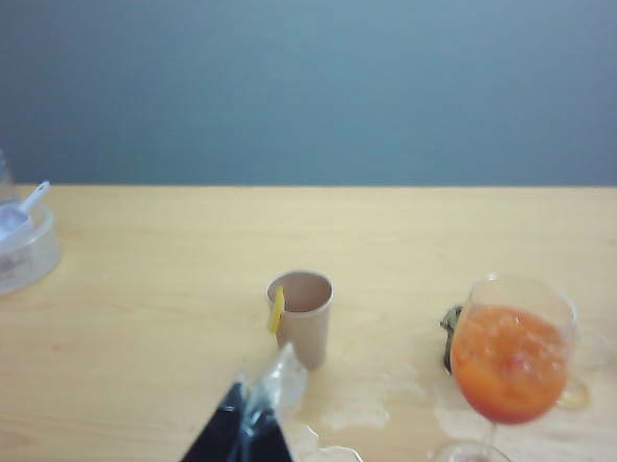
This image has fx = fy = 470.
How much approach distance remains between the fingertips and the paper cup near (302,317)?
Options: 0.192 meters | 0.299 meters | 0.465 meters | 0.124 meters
0.299 meters
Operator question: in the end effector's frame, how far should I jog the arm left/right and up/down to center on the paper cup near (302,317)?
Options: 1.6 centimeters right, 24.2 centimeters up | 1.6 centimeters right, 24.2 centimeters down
1.6 centimeters right, 24.2 centimeters down
